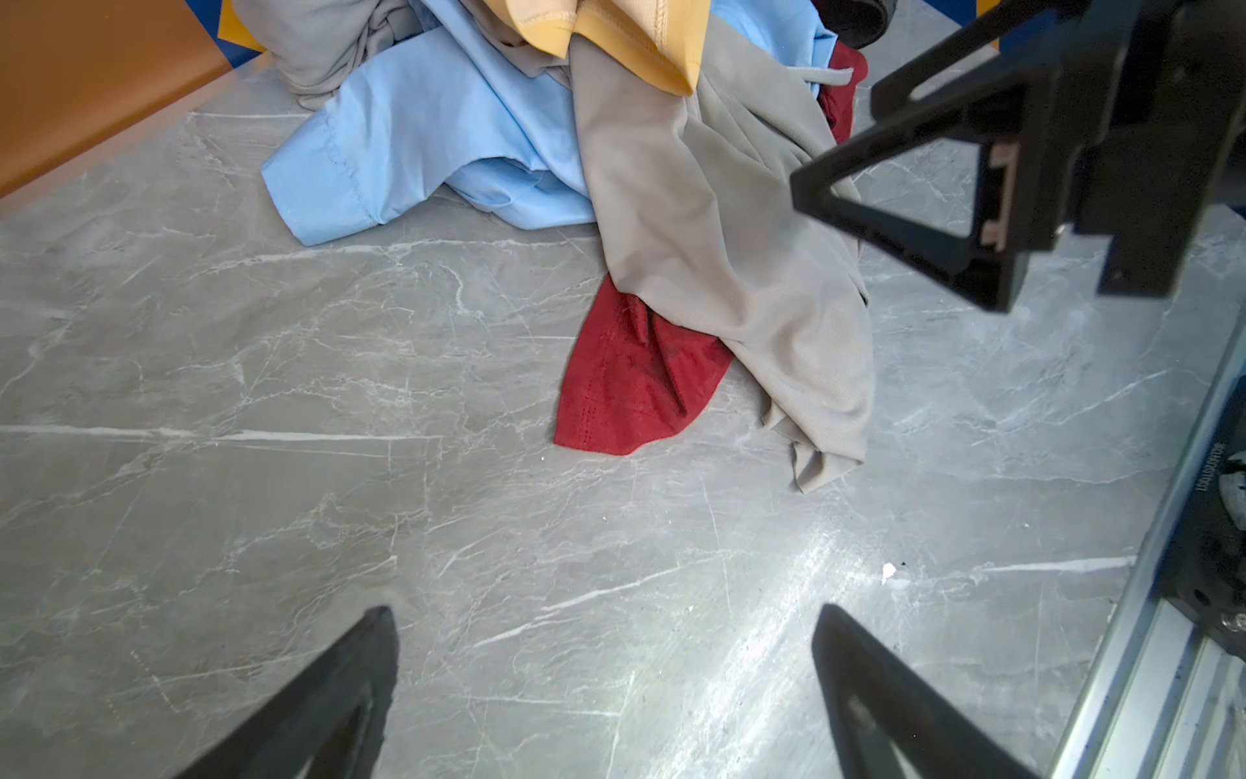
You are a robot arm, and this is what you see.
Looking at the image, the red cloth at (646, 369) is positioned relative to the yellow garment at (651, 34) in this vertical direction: down.
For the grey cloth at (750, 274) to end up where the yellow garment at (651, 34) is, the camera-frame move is 6.2 centimetres to the left, 10.8 centimetres up and 3.3 centimetres back.
